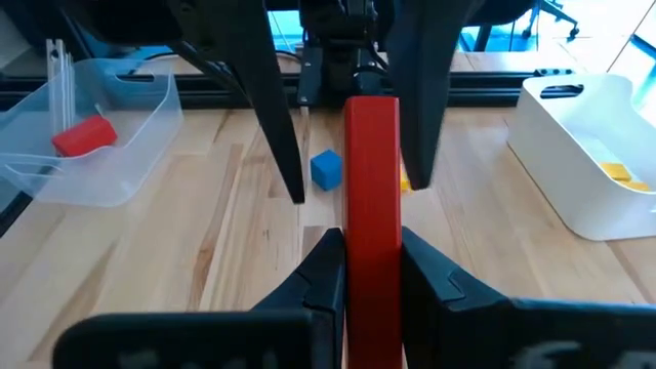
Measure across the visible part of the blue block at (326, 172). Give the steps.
True span ≈ 4.6 cm
Edges: (326, 151), (326, 190)
Apparent span = 190 - 151 = 39 px
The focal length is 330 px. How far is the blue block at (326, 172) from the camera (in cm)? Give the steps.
Distance = focal length × true span / apparent span = 330 × 4.6 / 39 = 38.9 cm
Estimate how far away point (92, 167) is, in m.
0.331
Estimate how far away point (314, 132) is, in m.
0.465
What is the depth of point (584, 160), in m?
0.315
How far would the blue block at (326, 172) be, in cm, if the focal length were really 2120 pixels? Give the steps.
Distance = focal length × true span / apparent span = 2120 × 4.6 / 39 = 250.1 cm
